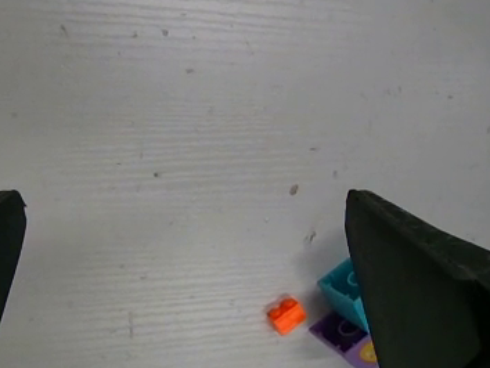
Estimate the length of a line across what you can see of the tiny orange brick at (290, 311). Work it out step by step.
Real size ≈ 1.7 cm
Endpoints: (273, 326), (300, 304)
Size in pixels = √((300 - 273)² + (326 - 304)²) = 35 px
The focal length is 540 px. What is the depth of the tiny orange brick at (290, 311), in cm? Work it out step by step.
Distance = focal length · real size / size in pixels = 540 · 1.7 / 35 = 26.2 cm
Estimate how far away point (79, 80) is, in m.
0.228
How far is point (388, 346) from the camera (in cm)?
11.8
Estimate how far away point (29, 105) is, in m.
0.222
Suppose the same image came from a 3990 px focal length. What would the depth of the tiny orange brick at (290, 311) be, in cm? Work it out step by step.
Distance = focal length · real size / size in pixels = 3990 · 1.7 / 35 = 193.8 cm
